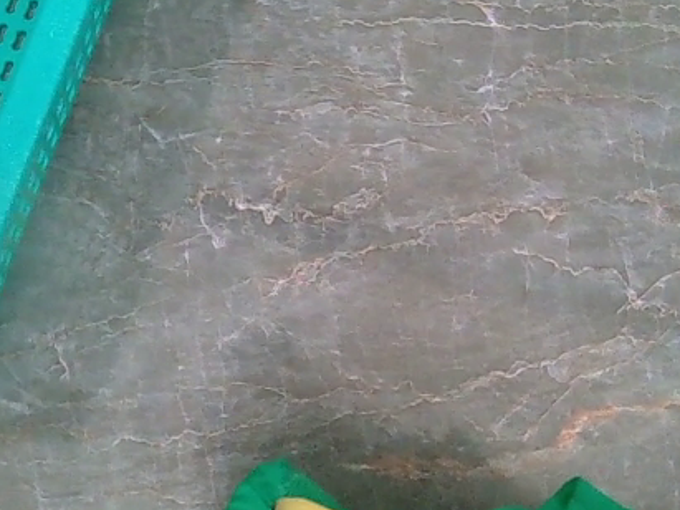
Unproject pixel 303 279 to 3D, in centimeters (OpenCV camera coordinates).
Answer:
(-1.6, 1.1, 28.6)

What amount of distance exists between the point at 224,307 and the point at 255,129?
0.081 m

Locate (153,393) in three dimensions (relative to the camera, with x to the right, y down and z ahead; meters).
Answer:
(-0.081, 0.059, 0.270)

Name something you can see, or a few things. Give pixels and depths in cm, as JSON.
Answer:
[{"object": "gray table", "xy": [437, 230], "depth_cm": 29.7}]

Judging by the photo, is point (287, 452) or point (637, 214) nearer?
point (287, 452)

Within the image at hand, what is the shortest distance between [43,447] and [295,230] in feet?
0.472

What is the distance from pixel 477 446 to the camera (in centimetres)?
28.5

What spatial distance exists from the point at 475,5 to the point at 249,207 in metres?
0.140

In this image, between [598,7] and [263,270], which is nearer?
[263,270]

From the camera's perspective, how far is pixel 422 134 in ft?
0.992

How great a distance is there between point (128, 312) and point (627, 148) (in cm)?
23.6

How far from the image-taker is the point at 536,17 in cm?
31.7

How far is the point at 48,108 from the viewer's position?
0.589 feet

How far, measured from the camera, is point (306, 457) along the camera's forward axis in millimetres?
275

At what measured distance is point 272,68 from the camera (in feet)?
0.979

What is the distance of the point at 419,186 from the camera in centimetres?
29.9

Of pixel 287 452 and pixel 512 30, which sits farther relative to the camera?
pixel 512 30

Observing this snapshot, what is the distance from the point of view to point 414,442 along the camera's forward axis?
0.923 ft
